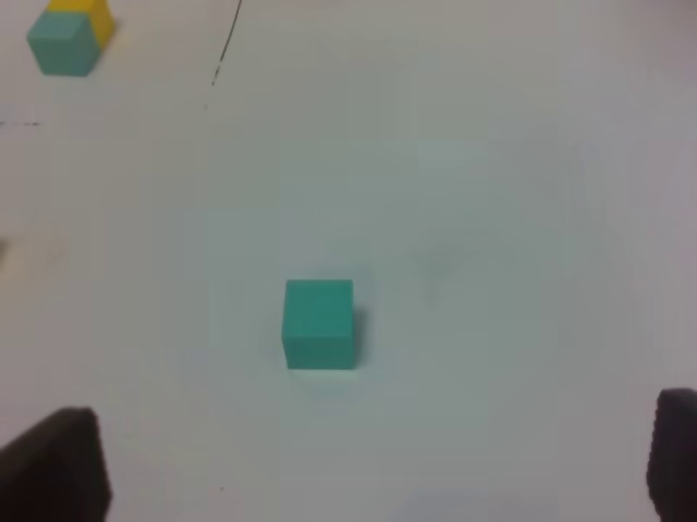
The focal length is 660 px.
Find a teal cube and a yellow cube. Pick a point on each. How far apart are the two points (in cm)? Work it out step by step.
Teal cube: at (318, 310), depth ≈ 38.3 cm
Yellow cube: at (102, 16), depth ≈ 58.4 cm
Difference in the image plane ≈ 31.2 cm
Depth difference = 58.4 - 38.3 = 20.1 cm
Distance = sqrt(difference in the image plane^2 + depth difference^2) = sqrt(31.2^2 + 20.1^2) = 37.1 cm
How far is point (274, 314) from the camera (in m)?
0.420
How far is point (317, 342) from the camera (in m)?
0.376
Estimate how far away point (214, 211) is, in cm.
47.5
